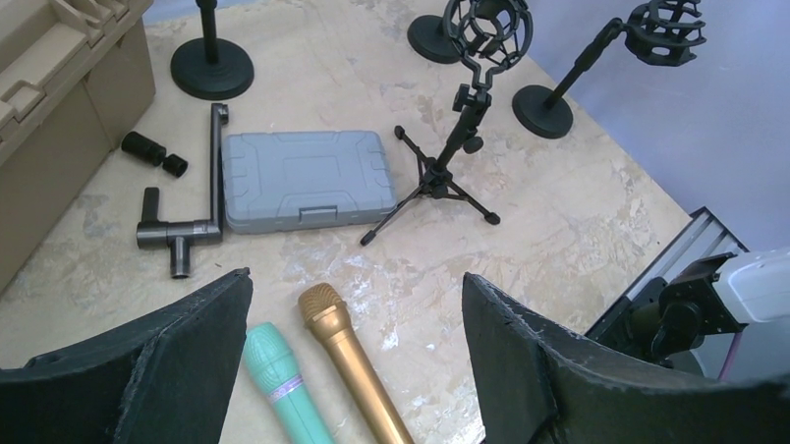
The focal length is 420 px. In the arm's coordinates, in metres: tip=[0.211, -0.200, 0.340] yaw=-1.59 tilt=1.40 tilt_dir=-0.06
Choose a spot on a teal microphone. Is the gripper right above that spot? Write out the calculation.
Teal microphone: pixel (267, 353)
Going straight down, the gripper lands at: (299, 399)
Offset right in the image ~ -0.034 m
Offset up in the image ~ 0.037 m
Image right, in the arm's axes = (cos(yaw), sin(yaw)) = (cos(-1.59), sin(-1.59)) = (-0.019, -1.000)
Image up, in the arm's axes = (-sin(yaw), cos(yaw)) = (1.000, -0.019)
Move = offset right * image right + offset up * image up = -0.034 * (-0.019, -1.000) + 0.037 * (1.000, -0.019) = (0.038, 0.033) m
New position = tip + move = (0.211, -0.200) + (0.038, 0.033) = (0.249, -0.167) m
Length of the move = sqrt(0.038**2 + 0.033**2) = 0.050 m
Lined up (within 0.02 m)? 0.050 >= 0.02, so no
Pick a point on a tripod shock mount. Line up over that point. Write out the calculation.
Tripod shock mount: pixel (487, 17)
Going straight down, the gripper lands at: (299, 399)
Offset right in the image ~ 0.140 m
Offset up in the image ~ 0.328 m
Image right, in the arm's axes = (cos(yaw), sin(yaw)) = (cos(-1.59), sin(-1.59)) = (-0.019, -1.000)
Image up, in the arm's axes = (-sin(yaw), cos(yaw)) = (1.000, -0.019)
Move = offset right * image right + offset up * image up = 0.140 * (-0.019, -1.000) + 0.328 * (1.000, -0.019) = (0.325, -0.146) m
New position = tip + move = (0.211, -0.200) + (0.325, -0.146) = (0.536, -0.346) m
Length of the move = sqrt(0.325**2 + (-0.146)**2) = 0.356 m
Lined up to begin with (within 0.02 m)? 0.356 >= 0.02, so no
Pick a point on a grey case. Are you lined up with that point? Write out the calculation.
Grey case: pixel (305, 179)
Going straight down, the gripper lands at: (299, 399)
Offset right in the image ~ -0.017 m
Offset up in the image ~ 0.233 m
Image right, in the arm's axes = (cos(yaw), sin(yaw)) = (cos(-1.59), sin(-1.59)) = (-0.019, -1.000)
Image up, in the arm's axes = (-sin(yaw), cos(yaw)) = (1.000, -0.019)
Move = offset right * image right + offset up * image up = -0.017 * (-0.019, -1.000) + 0.233 * (1.000, -0.019) = (0.233, 0.013) m
New position = tip + move = (0.211, -0.200) + (0.233, 0.013) = (0.444, -0.187) m
Length of the move = sqrt(0.233**2 + 0.013**2) = 0.233 m
Lined up (within 0.02 m)? 0.233 >= 0.02, so no
